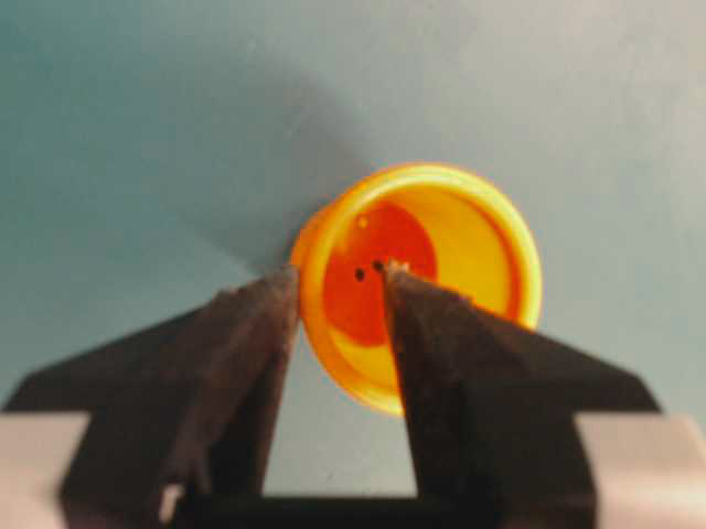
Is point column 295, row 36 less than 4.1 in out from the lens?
No
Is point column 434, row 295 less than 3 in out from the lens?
No
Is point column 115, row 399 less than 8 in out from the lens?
Yes
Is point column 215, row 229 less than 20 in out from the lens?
Yes
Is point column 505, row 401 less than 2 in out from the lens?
No
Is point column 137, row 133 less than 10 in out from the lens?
Yes
